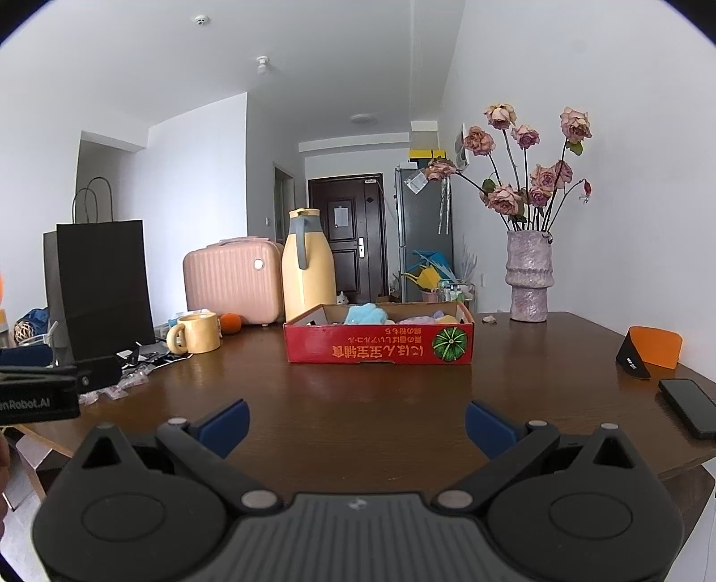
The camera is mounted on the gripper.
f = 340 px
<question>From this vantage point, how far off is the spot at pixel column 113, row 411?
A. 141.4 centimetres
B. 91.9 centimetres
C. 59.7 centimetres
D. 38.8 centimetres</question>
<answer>D</answer>
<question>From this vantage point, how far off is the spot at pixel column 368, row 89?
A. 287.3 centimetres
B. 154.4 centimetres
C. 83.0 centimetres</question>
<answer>A</answer>
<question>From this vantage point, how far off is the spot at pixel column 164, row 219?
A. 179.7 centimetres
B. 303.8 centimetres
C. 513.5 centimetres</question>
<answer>B</answer>
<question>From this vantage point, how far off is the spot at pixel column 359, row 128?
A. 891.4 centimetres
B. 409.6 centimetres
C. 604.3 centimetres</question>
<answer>B</answer>
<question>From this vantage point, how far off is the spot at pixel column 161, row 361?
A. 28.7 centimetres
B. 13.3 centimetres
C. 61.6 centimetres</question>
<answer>C</answer>
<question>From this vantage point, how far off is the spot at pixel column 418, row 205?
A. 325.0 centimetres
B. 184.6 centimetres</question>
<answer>A</answer>
